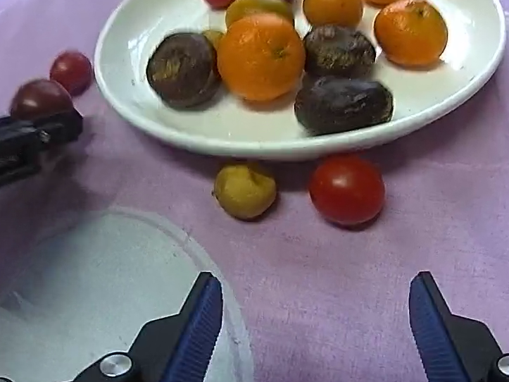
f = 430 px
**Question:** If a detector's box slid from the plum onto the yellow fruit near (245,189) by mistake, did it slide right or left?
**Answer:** right

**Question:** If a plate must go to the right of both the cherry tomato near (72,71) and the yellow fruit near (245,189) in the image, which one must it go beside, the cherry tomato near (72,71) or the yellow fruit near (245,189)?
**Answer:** the yellow fruit

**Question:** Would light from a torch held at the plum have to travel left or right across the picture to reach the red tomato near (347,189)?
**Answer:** right

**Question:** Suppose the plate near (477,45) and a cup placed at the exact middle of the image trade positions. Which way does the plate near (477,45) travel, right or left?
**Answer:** left

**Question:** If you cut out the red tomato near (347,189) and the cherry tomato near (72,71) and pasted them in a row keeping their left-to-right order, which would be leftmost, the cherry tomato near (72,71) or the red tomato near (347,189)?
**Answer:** the cherry tomato

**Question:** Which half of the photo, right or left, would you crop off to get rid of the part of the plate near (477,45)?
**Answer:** right

